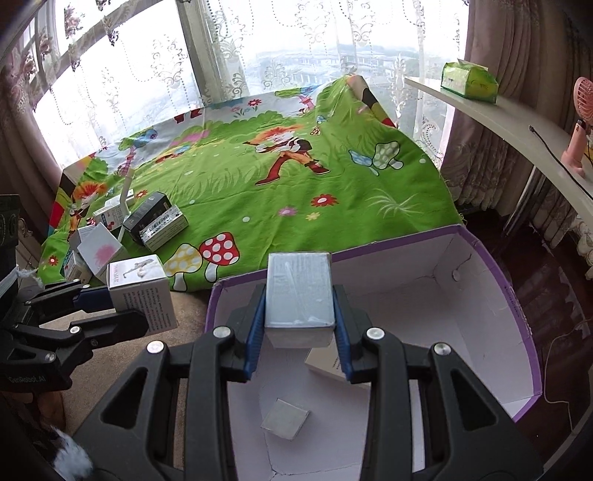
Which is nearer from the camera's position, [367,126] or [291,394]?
[291,394]

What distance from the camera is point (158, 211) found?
304 mm

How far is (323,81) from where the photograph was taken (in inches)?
24.70

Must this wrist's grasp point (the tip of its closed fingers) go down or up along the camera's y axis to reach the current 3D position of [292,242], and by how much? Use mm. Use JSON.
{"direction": "up", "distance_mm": 22}

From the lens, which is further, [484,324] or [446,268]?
[446,268]

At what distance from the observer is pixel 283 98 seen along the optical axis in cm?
62.0

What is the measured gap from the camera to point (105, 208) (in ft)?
1.01

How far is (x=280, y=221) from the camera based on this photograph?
28.4cm

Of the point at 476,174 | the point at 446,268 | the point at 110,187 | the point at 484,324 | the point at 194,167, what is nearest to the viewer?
the point at 484,324

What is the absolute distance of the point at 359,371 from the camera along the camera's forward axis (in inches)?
2.55

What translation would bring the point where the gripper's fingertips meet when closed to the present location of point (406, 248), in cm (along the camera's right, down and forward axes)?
(12.0, -1.5, 11.0)

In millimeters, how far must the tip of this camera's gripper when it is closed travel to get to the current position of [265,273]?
109

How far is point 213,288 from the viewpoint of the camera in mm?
220

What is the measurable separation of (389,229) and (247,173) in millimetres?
257

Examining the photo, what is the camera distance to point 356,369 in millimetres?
65

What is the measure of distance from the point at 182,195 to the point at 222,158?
0.13m

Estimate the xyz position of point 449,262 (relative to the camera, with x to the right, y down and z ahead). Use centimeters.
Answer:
(20.7, 4.6, 26.8)

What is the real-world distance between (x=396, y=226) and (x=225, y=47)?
72.3 cm

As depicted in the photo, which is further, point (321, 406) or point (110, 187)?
point (110, 187)

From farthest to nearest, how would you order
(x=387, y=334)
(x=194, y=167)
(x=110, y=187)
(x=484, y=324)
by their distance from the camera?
1. (x=110, y=187)
2. (x=194, y=167)
3. (x=484, y=324)
4. (x=387, y=334)

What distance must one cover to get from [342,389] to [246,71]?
81.3 cm

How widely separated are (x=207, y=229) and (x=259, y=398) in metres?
0.23

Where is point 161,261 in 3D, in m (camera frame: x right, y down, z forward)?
(-0.189, 0.043, 0.268)

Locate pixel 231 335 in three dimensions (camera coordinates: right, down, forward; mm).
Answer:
(-25, 39, 75)

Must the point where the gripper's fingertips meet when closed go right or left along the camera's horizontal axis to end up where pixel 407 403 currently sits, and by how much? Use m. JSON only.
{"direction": "right", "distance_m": 0.028}

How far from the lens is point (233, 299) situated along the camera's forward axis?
23.7 cm

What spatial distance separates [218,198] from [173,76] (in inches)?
22.97
